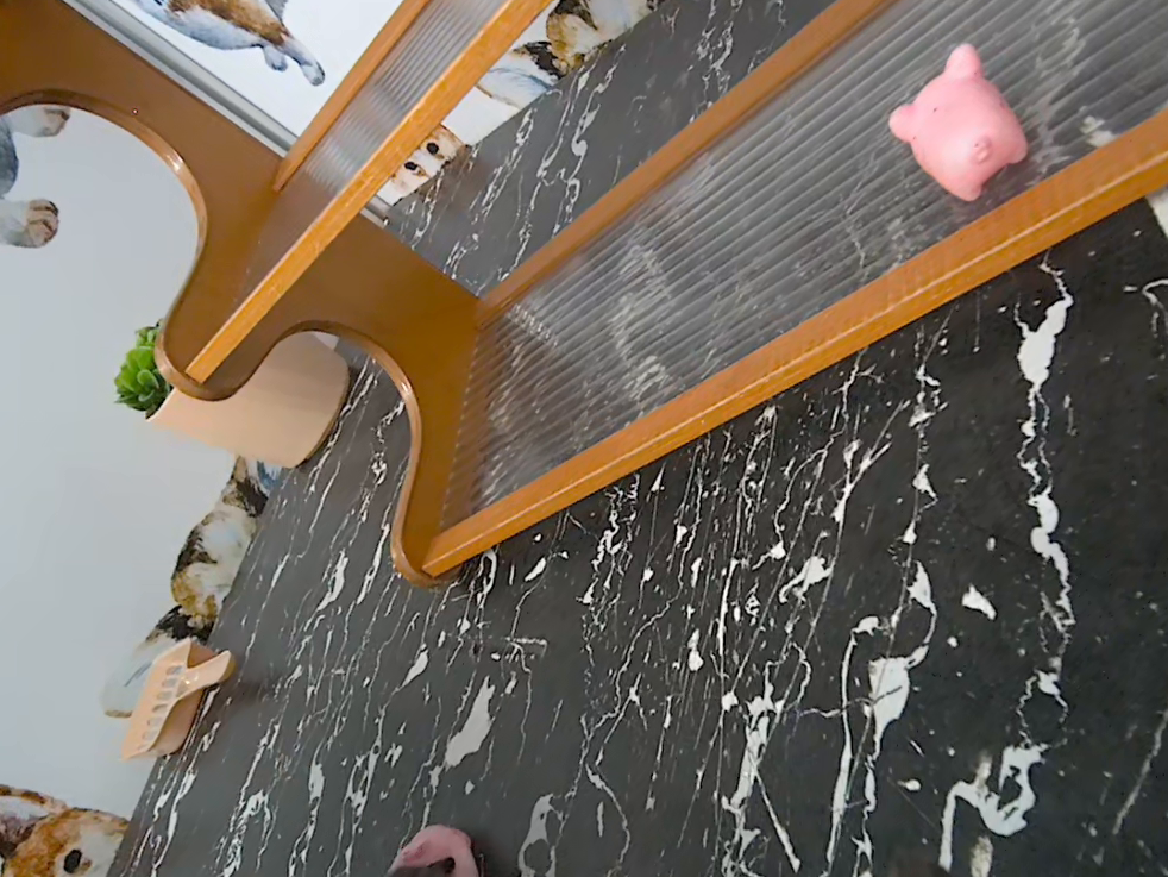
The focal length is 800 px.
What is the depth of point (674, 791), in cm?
27.8
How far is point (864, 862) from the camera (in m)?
0.222
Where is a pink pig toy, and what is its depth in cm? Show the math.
Location: (959, 124)
Edge pixels: (928, 83), (1001, 169)
Apparent size = √((1001 - 928)² + (169 - 83)²) = 113 px
True size ≈ 3.6 cm
Depth = focal length · true size / apparent size = 800 · 3.6 / 113 = 25.5 cm
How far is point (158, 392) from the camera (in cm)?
64.1
